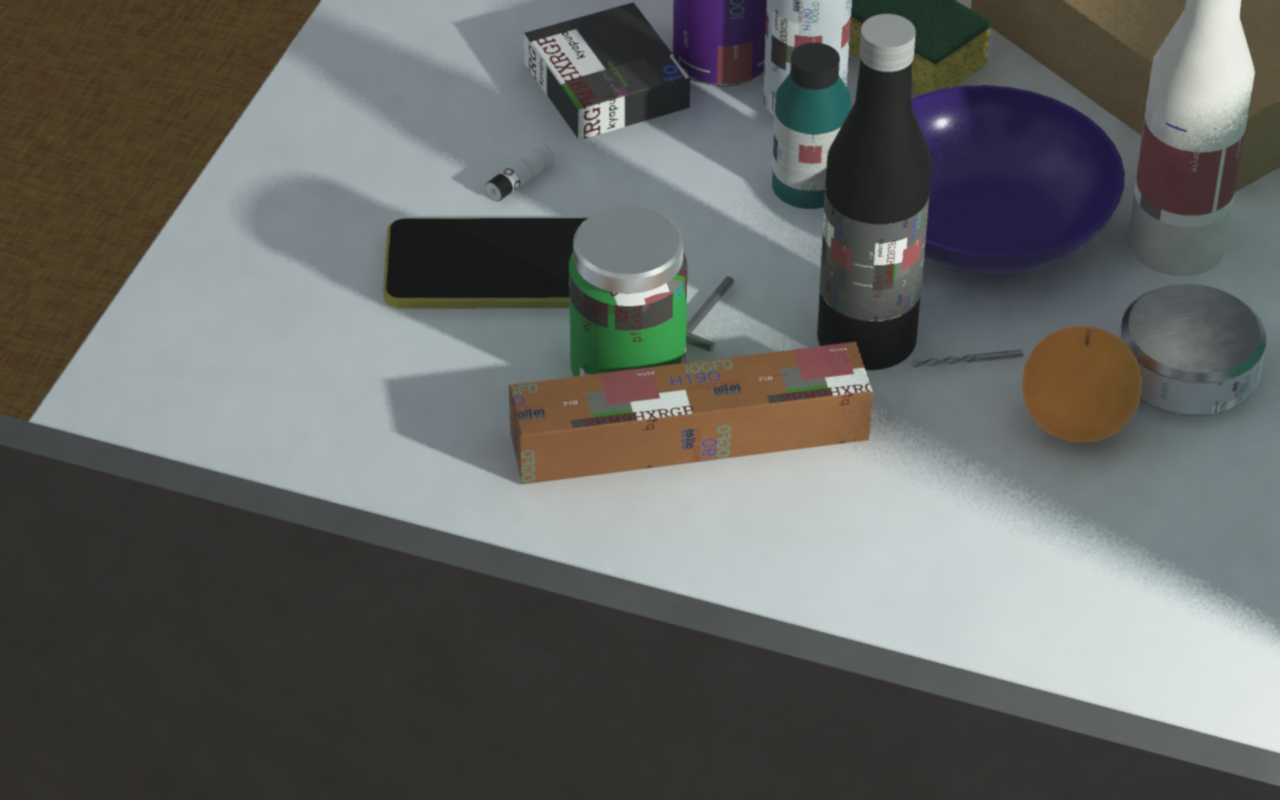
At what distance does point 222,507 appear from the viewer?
1.72m

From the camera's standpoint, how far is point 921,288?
206.6cm

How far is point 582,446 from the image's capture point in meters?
1.93

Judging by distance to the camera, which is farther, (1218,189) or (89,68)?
(89,68)

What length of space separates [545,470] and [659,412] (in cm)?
7.4

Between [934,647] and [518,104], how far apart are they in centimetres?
52.6

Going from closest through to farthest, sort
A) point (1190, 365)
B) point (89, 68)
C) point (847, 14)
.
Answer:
point (1190, 365)
point (847, 14)
point (89, 68)

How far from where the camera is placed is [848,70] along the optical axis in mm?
2218

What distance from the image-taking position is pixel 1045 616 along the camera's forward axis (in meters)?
1.87

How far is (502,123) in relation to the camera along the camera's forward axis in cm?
217.8

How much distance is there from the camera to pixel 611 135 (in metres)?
2.17

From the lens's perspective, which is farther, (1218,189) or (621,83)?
(621,83)

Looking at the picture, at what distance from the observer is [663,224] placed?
195.1cm

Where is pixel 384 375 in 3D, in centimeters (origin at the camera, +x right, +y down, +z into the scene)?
(-15.1, -1.5, 200.9)

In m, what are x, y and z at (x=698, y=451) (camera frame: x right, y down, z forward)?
(0.034, 0.030, 1.951)

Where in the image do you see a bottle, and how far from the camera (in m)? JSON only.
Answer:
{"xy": [876, 206], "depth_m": 1.924}

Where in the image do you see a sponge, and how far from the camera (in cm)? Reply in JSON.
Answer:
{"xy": [938, 38], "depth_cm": 218.3}

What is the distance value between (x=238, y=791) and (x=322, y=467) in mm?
197

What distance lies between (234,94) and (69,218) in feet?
0.85
